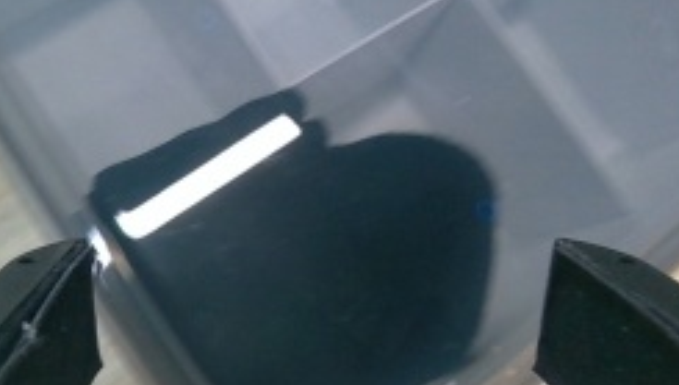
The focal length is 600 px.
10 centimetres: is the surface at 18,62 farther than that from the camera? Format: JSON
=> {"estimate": true}
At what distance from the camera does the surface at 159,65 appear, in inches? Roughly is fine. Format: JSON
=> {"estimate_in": 8}
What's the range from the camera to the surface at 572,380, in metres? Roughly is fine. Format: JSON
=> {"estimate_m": 0.09}
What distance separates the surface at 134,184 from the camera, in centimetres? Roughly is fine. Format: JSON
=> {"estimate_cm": 12}
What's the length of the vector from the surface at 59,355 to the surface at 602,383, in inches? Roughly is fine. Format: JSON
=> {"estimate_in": 3}
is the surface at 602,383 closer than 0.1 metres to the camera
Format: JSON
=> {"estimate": true}
